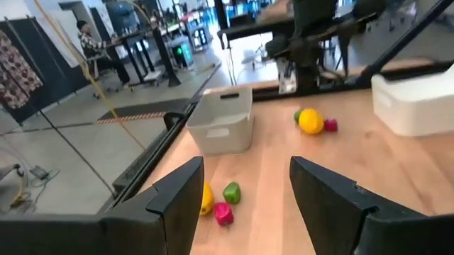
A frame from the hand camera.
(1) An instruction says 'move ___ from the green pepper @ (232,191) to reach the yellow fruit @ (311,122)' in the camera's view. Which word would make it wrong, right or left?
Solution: left
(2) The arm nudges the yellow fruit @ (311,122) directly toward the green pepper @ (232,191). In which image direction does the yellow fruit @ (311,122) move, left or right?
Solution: left
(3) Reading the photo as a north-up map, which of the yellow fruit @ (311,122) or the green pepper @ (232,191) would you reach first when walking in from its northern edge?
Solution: the yellow fruit
